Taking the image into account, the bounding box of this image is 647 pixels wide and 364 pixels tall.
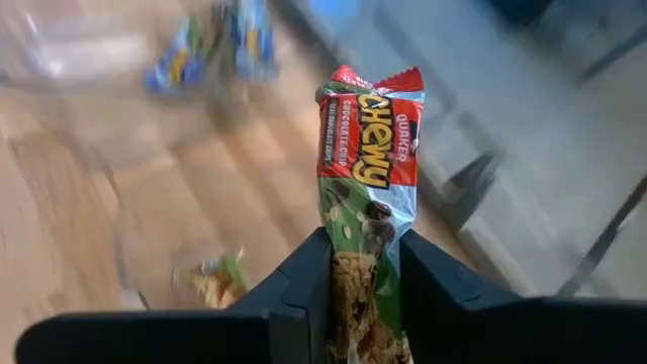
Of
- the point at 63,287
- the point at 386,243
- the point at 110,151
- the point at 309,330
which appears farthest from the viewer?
the point at 110,151

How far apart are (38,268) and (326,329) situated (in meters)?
0.229

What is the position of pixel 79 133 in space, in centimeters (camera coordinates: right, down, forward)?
(-20.0, -4.0, 25.8)

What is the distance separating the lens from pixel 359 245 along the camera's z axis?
9.2 cm

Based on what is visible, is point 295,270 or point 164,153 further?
point 164,153

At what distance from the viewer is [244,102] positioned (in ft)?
1.069

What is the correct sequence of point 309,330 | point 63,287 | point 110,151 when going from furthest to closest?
point 110,151
point 63,287
point 309,330

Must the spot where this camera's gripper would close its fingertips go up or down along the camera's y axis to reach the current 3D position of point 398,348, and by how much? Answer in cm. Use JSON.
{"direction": "down", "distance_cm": 2.6}

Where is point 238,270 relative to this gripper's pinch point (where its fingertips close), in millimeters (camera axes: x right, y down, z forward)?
(-82, 49, 145)

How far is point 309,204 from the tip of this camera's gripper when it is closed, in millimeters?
195

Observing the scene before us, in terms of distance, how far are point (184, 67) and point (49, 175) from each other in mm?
140

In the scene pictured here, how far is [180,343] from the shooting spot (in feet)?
0.121

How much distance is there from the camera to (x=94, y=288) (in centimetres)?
21.9

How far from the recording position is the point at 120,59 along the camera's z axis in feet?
0.981

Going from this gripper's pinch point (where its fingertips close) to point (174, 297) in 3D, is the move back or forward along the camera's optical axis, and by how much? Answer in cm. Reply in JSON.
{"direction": "forward", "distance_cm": 12.4}

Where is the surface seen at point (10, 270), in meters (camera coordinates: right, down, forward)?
(-0.204, 0.055, 0.208)

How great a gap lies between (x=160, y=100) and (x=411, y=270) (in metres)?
0.292

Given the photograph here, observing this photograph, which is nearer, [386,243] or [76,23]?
[386,243]

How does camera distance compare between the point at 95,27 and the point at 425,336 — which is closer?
the point at 425,336

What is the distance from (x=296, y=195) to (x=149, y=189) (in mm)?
121

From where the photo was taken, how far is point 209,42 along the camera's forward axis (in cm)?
32.8

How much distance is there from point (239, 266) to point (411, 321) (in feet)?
0.660

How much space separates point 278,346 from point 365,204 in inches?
2.24

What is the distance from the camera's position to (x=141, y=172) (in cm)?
26.2

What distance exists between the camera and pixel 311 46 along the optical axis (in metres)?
0.382

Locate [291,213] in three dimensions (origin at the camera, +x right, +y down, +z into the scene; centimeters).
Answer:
(-3.4, 2.6, 29.2)

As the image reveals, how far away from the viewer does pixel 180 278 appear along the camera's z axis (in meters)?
0.240
